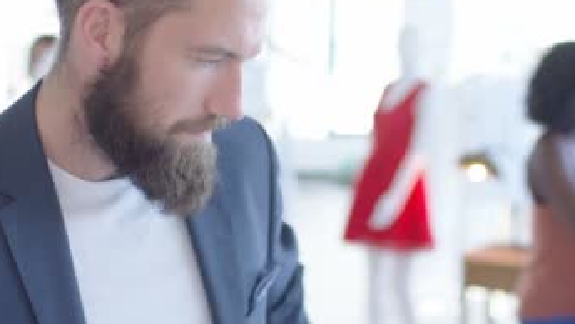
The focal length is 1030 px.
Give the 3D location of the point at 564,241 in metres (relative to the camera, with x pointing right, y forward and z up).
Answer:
(0.77, 2.85, -0.22)

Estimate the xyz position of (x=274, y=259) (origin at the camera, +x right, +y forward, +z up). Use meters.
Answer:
(-0.02, 1.43, -0.13)

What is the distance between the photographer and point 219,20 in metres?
1.18

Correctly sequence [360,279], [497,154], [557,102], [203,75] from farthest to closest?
[360,279], [497,154], [557,102], [203,75]

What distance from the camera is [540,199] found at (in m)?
2.91

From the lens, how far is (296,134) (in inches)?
527

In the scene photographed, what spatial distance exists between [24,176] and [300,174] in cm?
1211

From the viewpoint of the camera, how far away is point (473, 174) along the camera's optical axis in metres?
4.96

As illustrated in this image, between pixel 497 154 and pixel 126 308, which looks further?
pixel 497 154

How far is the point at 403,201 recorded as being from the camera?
4.53 meters

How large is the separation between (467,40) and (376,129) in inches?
328

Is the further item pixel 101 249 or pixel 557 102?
pixel 557 102

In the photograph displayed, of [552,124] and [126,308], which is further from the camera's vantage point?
[552,124]

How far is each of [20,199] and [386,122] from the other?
354 centimetres

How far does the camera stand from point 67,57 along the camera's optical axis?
125cm

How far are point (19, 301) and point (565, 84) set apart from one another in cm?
212

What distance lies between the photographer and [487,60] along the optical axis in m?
12.7

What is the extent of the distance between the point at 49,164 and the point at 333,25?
480 inches

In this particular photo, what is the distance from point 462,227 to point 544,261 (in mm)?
4712

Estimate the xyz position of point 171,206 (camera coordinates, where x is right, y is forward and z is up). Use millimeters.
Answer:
(-139, 1246, -53)

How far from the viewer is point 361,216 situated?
4.66m

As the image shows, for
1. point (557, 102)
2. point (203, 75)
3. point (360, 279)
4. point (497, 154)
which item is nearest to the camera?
point (203, 75)

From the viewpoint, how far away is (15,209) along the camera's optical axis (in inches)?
45.3
